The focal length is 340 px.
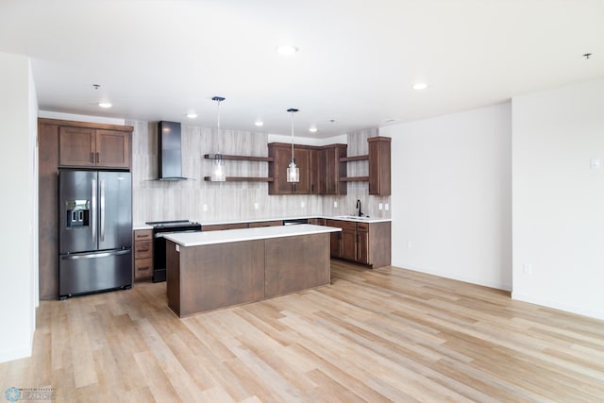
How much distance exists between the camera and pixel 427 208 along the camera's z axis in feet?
19.5

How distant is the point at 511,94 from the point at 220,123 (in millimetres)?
4467

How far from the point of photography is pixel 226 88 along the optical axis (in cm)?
402

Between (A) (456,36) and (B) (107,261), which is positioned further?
(B) (107,261)

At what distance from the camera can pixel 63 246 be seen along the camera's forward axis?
4582 millimetres

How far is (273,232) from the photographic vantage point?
473 centimetres

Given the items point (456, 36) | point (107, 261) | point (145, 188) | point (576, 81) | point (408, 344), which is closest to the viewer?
point (456, 36)

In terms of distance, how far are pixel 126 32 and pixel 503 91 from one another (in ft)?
13.6

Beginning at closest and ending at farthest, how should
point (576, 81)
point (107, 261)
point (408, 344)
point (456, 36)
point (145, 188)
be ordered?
point (456, 36) → point (408, 344) → point (576, 81) → point (107, 261) → point (145, 188)

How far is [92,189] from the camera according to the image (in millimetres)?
4703

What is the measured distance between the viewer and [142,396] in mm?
2385

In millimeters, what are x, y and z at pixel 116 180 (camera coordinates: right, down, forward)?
(-2650, -297, 4879)

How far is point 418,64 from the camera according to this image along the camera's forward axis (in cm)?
329

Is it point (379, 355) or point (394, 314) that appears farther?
point (394, 314)

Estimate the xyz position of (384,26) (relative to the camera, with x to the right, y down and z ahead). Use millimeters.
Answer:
(609, -1288, 2518)

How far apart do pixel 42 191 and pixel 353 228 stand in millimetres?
4904

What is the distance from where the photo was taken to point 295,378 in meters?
2.62

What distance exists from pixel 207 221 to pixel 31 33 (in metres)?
4.11

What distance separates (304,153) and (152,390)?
5.68 meters

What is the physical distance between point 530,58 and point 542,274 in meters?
2.64

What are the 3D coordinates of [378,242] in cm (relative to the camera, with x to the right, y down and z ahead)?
(144, 76, 638)

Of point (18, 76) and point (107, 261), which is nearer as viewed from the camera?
point (18, 76)

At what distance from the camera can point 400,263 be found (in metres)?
6.45
